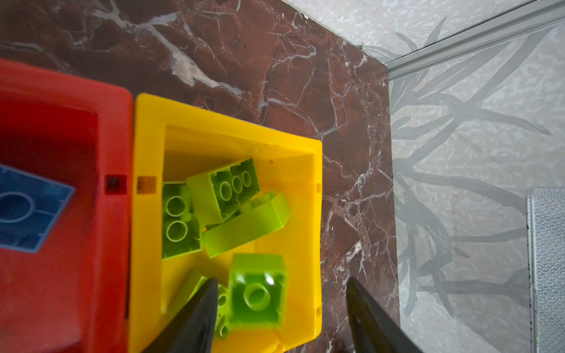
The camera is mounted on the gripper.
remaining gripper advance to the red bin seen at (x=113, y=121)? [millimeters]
Approx. 14 mm.
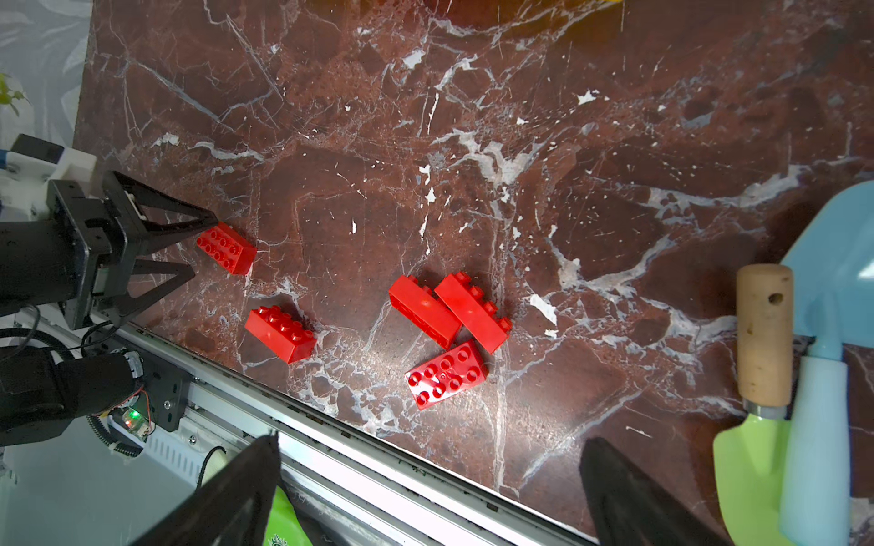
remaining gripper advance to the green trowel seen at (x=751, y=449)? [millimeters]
Approx. 66 mm.
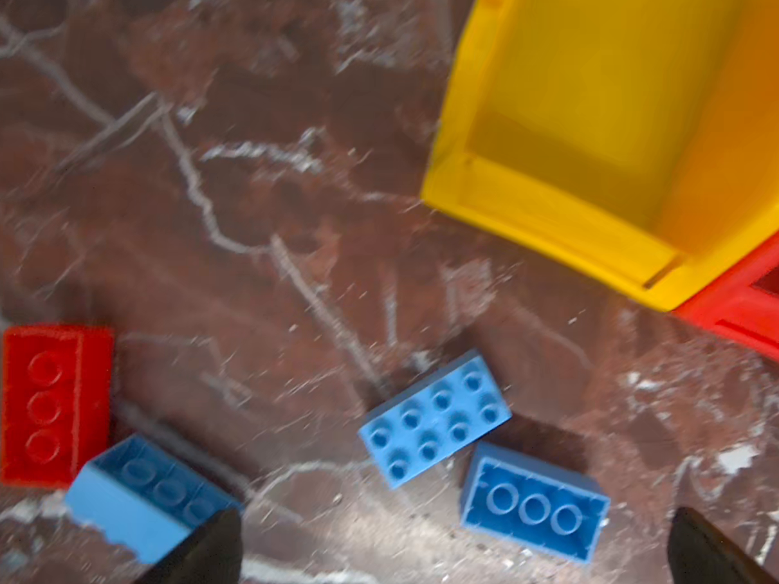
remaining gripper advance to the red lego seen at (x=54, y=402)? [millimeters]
Approx. 89 mm.
